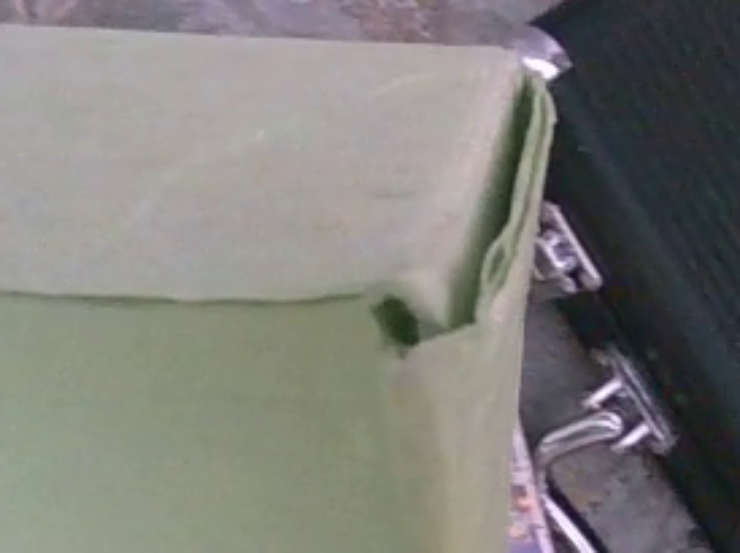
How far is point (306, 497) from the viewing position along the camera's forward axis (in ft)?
0.431

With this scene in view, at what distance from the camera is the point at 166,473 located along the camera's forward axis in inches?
5.28

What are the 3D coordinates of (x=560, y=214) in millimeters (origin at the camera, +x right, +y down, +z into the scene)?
(48, -16, 262)

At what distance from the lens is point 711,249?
25.8 cm

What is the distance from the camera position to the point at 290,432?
127 mm

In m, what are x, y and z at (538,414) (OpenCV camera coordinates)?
(0.049, 0.039, 0.300)

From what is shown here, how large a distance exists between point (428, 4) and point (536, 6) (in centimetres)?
3.5

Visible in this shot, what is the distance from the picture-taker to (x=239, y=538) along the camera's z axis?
137 millimetres

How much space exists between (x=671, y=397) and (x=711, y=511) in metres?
0.042

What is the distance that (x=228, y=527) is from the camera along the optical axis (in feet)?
0.449

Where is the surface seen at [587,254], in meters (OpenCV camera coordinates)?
(0.055, -0.005, 0.262)

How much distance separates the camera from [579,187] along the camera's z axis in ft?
0.832

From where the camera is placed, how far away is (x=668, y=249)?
0.836ft

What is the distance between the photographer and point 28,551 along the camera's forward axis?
0.148 m
